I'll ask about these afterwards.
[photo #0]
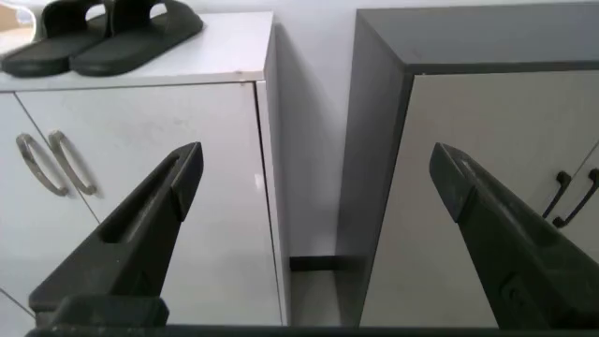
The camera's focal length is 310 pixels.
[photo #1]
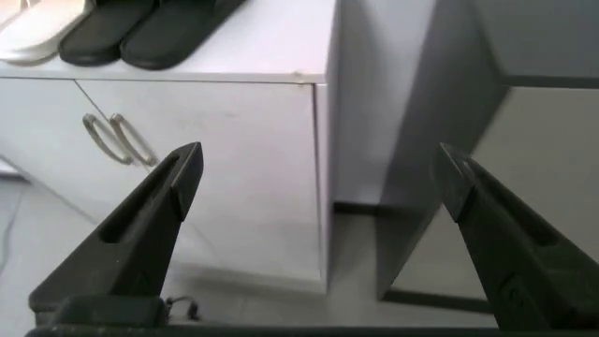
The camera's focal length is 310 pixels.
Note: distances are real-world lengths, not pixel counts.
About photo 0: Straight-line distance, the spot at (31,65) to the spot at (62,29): 0.117 meters.
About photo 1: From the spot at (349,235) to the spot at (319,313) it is 0.270 meters.
